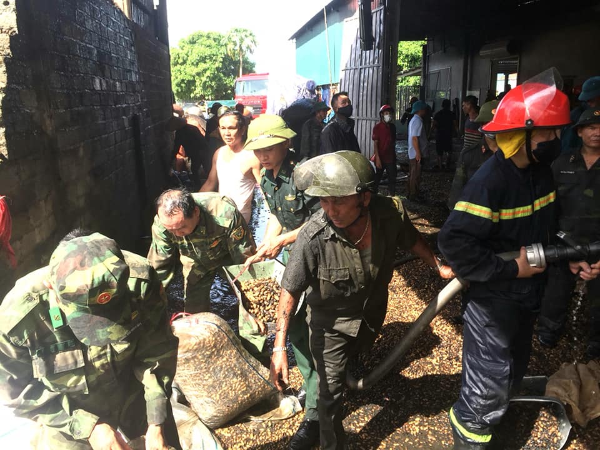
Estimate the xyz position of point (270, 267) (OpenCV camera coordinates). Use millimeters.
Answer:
(-251, 364, 4059)

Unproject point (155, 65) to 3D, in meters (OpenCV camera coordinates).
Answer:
(-2.80, -3.09, 9.11)

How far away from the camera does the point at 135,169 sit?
6.96 m

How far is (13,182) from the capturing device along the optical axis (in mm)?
2912

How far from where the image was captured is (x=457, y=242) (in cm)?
227

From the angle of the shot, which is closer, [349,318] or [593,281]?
[349,318]

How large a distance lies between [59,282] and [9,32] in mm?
2159

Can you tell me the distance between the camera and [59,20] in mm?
3924

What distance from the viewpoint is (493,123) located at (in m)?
2.28

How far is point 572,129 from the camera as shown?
177 inches

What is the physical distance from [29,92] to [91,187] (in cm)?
145

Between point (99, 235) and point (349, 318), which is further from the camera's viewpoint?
point (349, 318)

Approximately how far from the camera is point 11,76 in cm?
296

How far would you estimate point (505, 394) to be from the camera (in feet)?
7.64

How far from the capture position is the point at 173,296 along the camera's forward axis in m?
5.05

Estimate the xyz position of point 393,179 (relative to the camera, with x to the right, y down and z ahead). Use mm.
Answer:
(1594, -784, 8031)

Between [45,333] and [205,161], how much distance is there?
685 centimetres

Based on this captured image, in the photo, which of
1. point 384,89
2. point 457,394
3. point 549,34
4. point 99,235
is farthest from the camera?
point 549,34

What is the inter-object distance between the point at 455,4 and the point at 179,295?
32.0ft

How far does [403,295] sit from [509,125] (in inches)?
112

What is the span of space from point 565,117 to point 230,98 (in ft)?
156

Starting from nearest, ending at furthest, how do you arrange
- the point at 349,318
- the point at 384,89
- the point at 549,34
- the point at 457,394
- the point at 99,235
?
the point at 99,235 < the point at 349,318 < the point at 457,394 < the point at 384,89 < the point at 549,34
